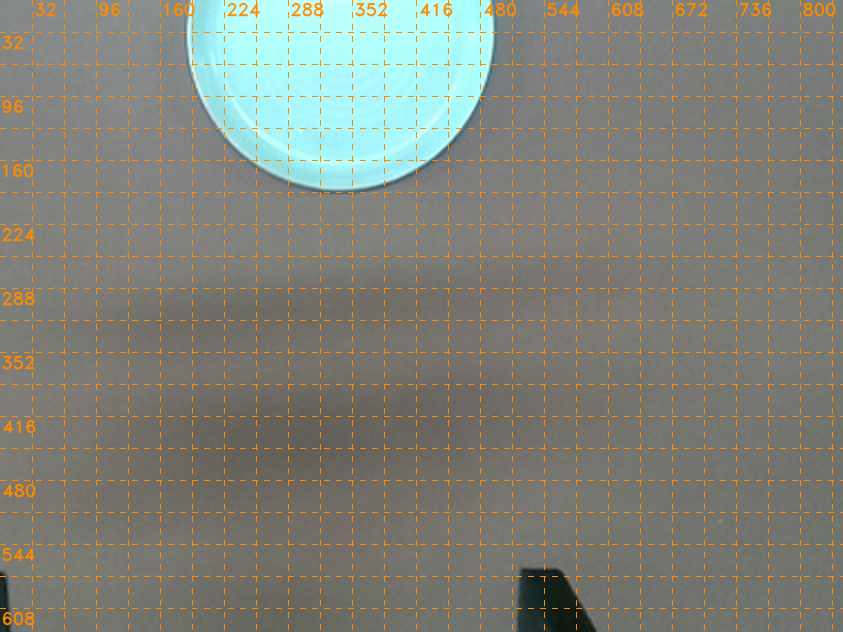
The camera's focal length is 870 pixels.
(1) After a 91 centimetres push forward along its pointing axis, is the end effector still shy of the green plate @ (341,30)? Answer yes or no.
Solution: no
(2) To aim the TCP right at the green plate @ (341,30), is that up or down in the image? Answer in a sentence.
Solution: For the jaws to point directly at the green plate @ (341,30), the camera frame direction is up.
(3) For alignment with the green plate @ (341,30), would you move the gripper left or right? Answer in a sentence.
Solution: In this image, the green plate @ (341,30) sits on the gripper's right.
